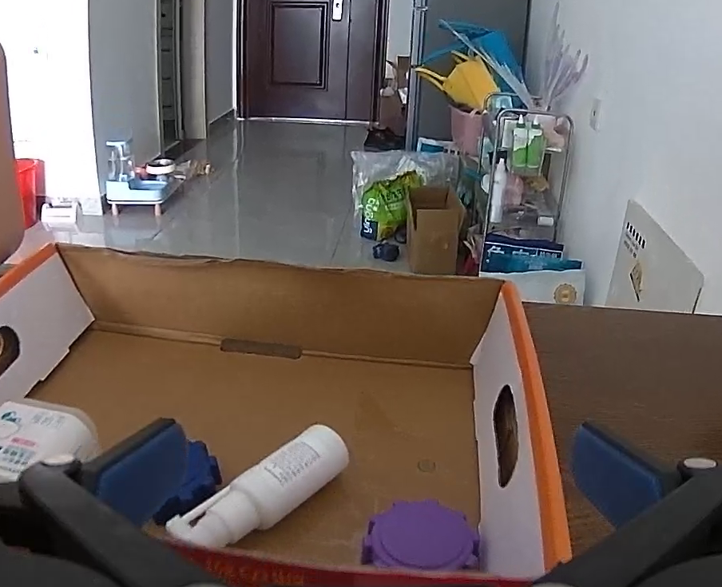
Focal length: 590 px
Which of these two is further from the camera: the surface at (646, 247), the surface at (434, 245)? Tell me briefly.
Probably the surface at (434, 245).
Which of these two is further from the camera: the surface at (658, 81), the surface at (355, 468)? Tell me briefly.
Probably the surface at (658, 81).
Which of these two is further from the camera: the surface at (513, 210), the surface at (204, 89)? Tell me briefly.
Probably the surface at (204, 89).
